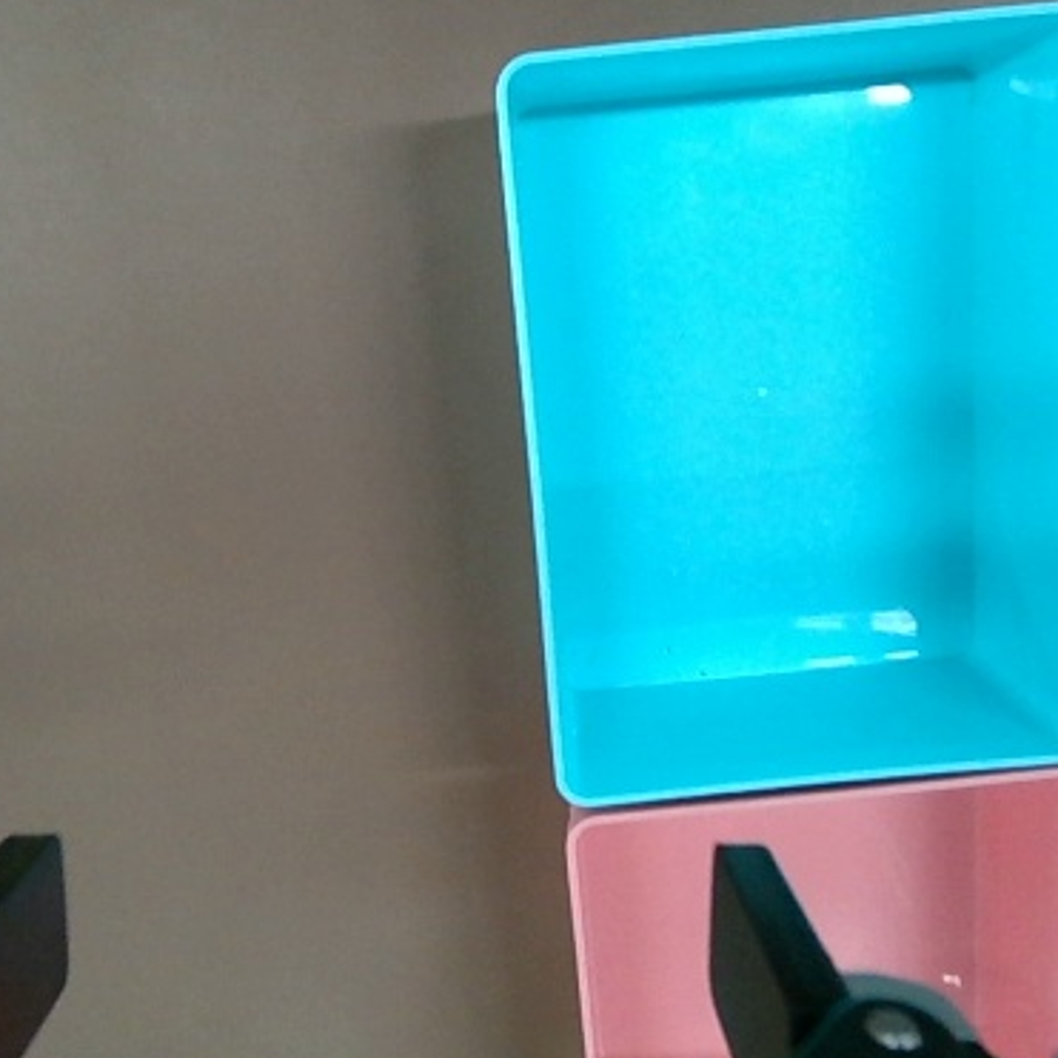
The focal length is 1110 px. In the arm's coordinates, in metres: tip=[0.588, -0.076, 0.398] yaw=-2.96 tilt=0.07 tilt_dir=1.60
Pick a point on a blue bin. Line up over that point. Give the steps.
Blue bin: pixel (805, 349)
Spot straight below the gripper: (451, 437)
Offset right in the image ~ 0.176 m
Offset up in the image ~ 0.043 m
Image right, in the arm's axes = (cos(yaw), sin(yaw)) = (cos(-2.96), sin(-2.96)) = (-0.984, -0.181)
Image up, in the arm's axes = (-sin(yaw), cos(yaw)) = (0.181, -0.984)
Move = offset right * image right + offset up * image up = 0.176 * (-0.984, -0.181) + 0.043 * (0.181, -0.984) = (-0.165, -0.074) m
New position = tip + move = (0.588, -0.076) + (-0.165, -0.074) = (0.423, -0.150) m
Length of the move = sqrt((-0.165)**2 + (-0.074)**2) = 0.181 m
Already lined up (within 0.02 m)? 0.181 >= 0.02, so no
